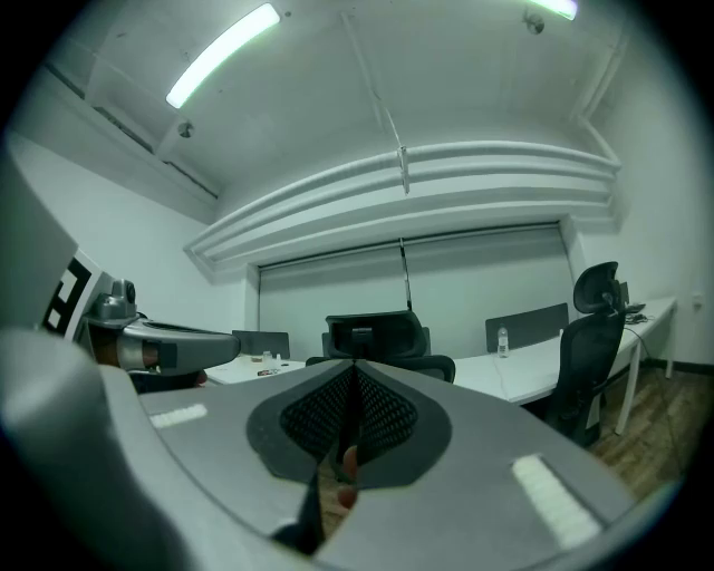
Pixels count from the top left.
3D distance between point x=340, y=277 and point x=269, y=164: 184cm
measured depth of point x=388, y=214: 137cm
point x=488, y=302 distance to camera: 117cm
point x=356, y=271 depth estimate: 156cm
point x=364, y=232 range from camera: 141cm
